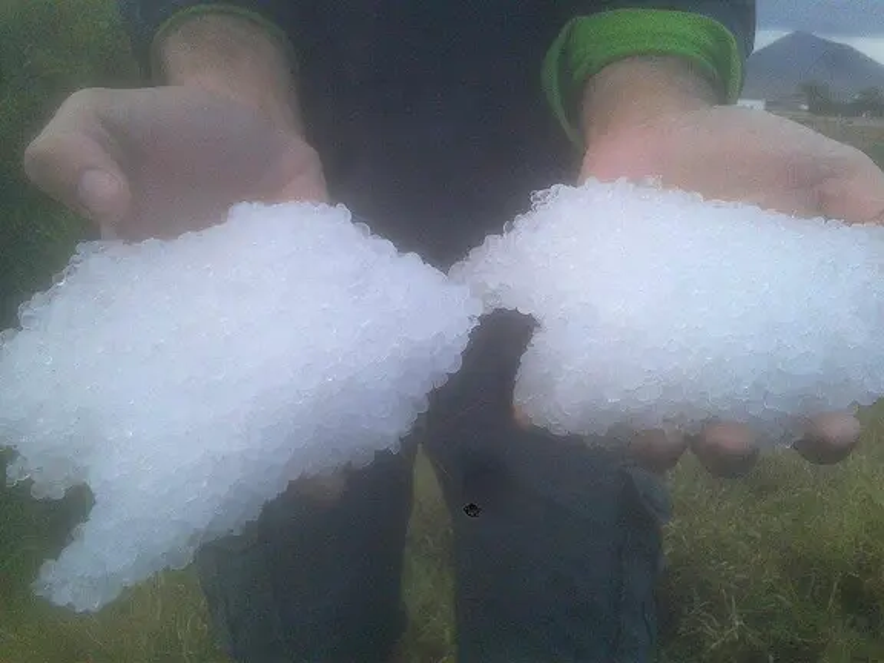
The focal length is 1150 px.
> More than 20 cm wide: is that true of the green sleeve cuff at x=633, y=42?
No.
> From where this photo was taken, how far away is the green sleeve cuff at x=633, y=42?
About 65 cm.
